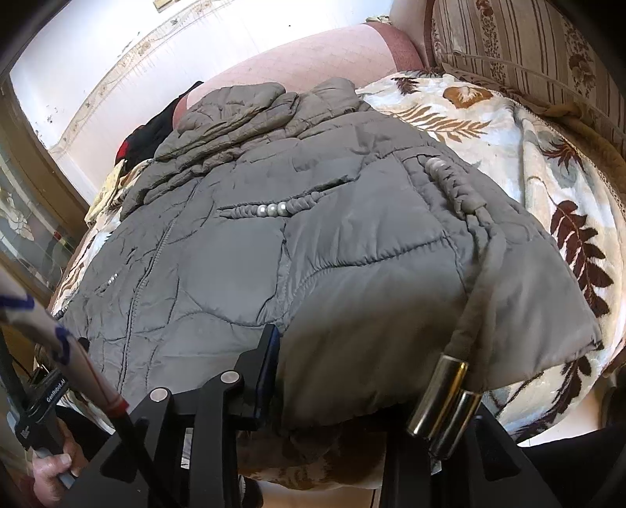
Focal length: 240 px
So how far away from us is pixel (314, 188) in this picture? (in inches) Approximately 6.7 inches
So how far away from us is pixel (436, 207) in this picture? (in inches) Approximately 4.2 inches
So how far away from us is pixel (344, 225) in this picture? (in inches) Approximately 4.9 inches
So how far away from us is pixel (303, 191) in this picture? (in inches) Approximately 6.8 inches
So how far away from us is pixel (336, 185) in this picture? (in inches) Approximately 6.3 inches
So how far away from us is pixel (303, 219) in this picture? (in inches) Approximately 6.0 inches
